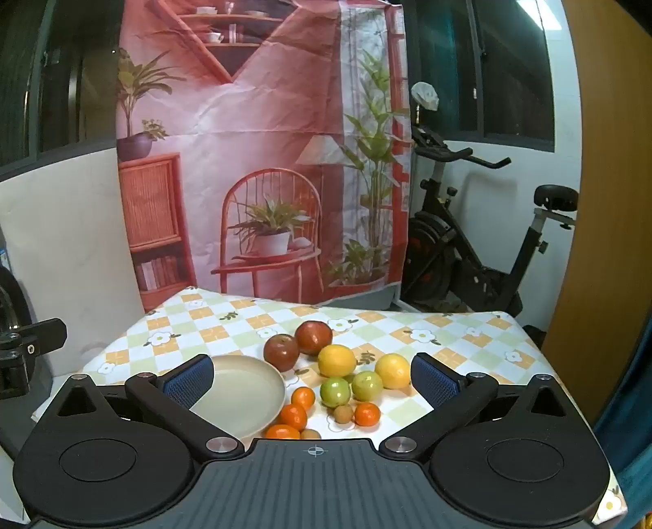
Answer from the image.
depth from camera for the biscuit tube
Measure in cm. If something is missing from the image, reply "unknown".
unknown
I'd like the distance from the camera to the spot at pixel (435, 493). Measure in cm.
4.1 cm
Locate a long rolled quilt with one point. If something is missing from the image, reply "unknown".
unknown
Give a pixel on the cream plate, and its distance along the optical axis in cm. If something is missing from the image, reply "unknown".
(245, 401), 43.4 cm
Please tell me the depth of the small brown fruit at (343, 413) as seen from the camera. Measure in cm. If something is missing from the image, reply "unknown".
39.6 cm
